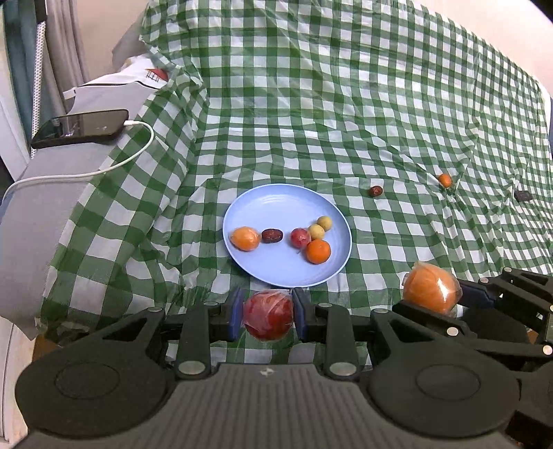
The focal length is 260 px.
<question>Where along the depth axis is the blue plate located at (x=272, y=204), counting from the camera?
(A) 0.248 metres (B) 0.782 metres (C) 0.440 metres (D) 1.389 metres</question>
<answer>(C)</answer>
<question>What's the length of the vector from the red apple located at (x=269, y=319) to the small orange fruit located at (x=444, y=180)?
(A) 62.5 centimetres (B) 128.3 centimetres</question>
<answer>(A)</answer>
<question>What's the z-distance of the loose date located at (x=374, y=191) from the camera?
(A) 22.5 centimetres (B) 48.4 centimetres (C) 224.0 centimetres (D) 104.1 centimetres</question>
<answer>(B)</answer>
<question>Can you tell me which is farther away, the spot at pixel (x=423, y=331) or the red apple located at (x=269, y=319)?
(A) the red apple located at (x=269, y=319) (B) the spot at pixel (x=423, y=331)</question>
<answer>(A)</answer>
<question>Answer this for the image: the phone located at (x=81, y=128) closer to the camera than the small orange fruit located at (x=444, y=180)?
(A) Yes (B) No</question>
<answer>(A)</answer>
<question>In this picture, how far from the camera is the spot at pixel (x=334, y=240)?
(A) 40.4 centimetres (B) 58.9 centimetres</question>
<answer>(A)</answer>
